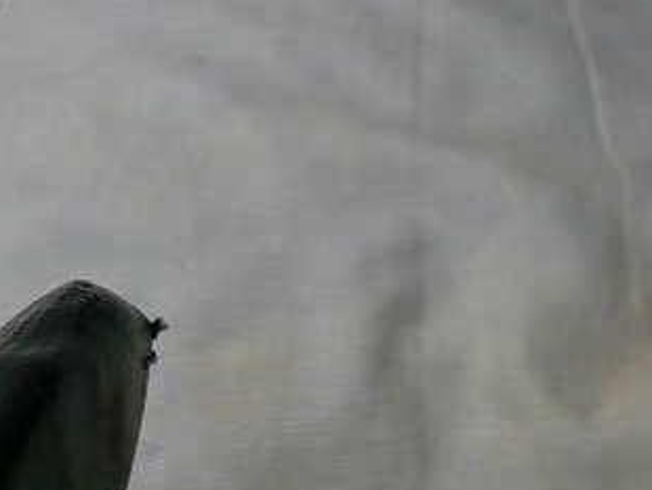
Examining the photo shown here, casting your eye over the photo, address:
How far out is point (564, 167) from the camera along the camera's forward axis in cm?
15.3

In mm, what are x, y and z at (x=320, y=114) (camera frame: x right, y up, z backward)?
(-1, 26, -175)

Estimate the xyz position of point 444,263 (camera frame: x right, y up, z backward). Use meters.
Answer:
(0.020, -0.003, -0.141)

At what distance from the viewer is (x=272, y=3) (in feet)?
0.698

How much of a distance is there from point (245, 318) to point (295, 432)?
0.93 inches

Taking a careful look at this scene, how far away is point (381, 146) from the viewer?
0.541 feet

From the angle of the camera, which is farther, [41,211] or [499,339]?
[41,211]

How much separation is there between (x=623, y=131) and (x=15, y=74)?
0.527ft

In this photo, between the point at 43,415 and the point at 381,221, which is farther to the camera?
the point at 381,221

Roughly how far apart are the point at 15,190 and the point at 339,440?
10.1 centimetres

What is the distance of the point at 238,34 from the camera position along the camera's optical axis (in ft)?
0.671

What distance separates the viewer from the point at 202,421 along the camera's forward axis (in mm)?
134

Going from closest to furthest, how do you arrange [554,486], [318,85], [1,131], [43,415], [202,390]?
[43,415] → [554,486] → [202,390] → [318,85] → [1,131]

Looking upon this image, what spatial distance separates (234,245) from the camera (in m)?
0.155

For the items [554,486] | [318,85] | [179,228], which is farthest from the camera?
[318,85]

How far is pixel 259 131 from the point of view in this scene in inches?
6.90

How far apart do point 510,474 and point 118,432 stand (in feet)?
0.175

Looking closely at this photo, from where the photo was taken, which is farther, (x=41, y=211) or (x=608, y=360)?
(x=41, y=211)

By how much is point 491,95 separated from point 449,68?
0.045ft

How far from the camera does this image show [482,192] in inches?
5.93

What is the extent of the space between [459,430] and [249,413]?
0.033 m

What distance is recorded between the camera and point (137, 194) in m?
0.171

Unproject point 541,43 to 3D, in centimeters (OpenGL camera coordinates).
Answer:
(4.7, 4.3, -18.6)
